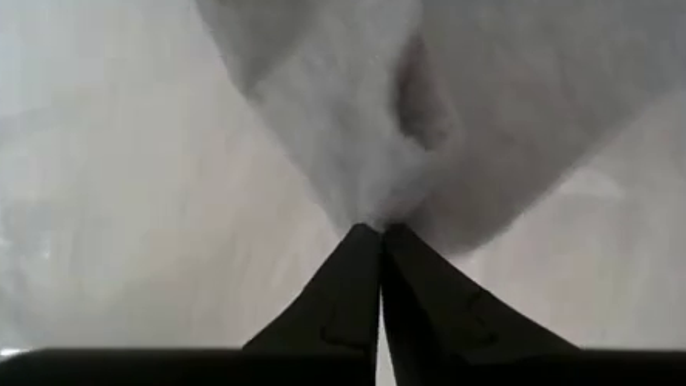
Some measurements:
Input: So how far is pixel (x=495, y=287) from pixel (x=309, y=331)? Use inches. Just the number.
Output: 5.5
Input: Estimate depth: pixel (x=78, y=284). Use inches. Just the number.
Output: 7.7
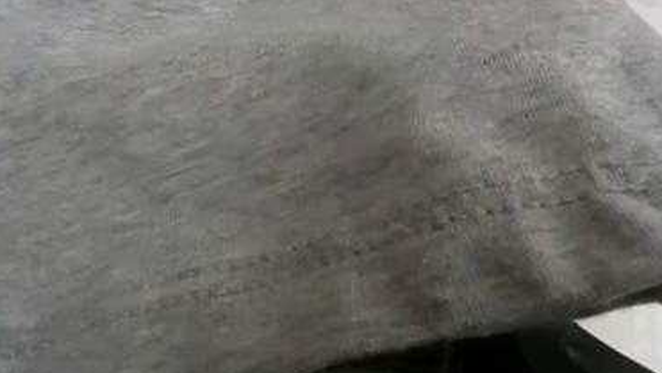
Input: So how far is pixel (x=348, y=9) from pixel (x=8, y=143)? Use inches. Just the number.
Output: 2.6
Input: Estimate depth: pixel (x=8, y=143). Use inches. Just the number.
Output: 4.4
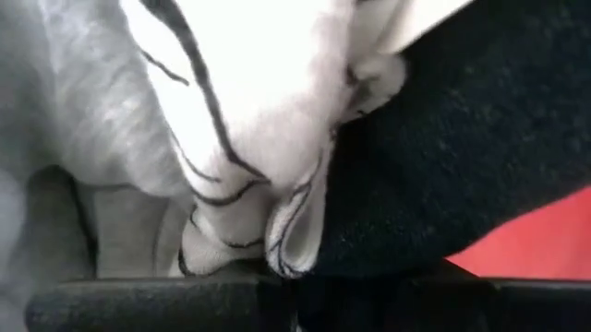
Input: So how far is pixel (x=276, y=262) from pixel (x=441, y=185)? Use inches. Just the number.
Output: 1.6
Input: Estimate depth: pixel (x=374, y=161). Use inches. Just the number.
Output: 2.9
